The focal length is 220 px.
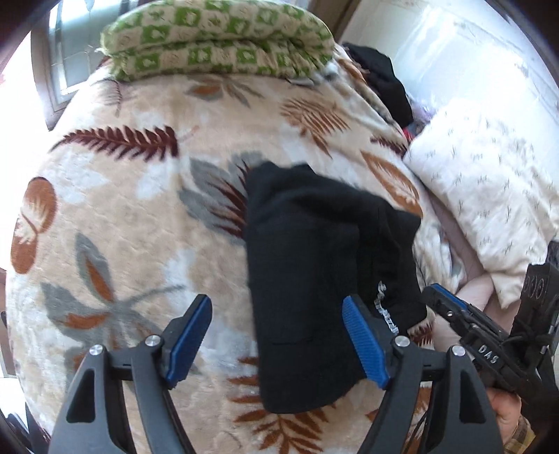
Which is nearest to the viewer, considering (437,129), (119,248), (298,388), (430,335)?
(298,388)

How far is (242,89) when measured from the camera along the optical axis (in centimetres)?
30.2

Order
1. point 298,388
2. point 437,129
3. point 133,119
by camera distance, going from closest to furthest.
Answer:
1. point 298,388
2. point 133,119
3. point 437,129

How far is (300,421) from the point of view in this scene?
0.14 metres

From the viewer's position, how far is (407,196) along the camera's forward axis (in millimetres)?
331

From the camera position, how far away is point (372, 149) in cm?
35.4

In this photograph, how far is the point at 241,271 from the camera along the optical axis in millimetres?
183

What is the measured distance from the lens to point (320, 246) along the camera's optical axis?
0.15m

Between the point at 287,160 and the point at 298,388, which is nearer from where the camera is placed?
the point at 298,388

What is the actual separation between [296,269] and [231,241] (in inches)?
3.00

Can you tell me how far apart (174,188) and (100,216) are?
0.270 ft

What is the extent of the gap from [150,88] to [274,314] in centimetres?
36.9

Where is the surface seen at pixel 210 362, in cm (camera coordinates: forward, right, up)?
(14.1, -5.1, -9.4)

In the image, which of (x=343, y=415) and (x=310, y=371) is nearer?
(x=310, y=371)

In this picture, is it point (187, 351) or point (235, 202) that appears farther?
point (235, 202)

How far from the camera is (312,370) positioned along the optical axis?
0.374ft

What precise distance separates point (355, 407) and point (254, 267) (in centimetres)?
17.6

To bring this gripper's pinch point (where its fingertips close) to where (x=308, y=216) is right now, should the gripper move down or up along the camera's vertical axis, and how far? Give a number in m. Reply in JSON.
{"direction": "up", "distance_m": 0.052}

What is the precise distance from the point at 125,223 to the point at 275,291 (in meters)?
0.15

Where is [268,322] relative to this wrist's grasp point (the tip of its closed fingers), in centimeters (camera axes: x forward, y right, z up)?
(0.2, -0.5, -1.9)

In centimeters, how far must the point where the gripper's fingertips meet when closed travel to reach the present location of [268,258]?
2.7

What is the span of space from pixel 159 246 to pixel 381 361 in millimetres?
176

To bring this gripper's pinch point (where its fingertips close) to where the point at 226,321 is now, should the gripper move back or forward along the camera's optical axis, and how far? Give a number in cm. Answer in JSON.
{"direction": "forward", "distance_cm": 3.0}

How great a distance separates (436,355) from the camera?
0.196ft

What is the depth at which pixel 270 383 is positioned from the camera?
114mm

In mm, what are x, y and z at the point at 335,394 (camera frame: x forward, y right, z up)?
(111, 39, -103)

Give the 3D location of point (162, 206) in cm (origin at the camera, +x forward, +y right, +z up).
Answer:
(17.9, -10.6, 3.1)
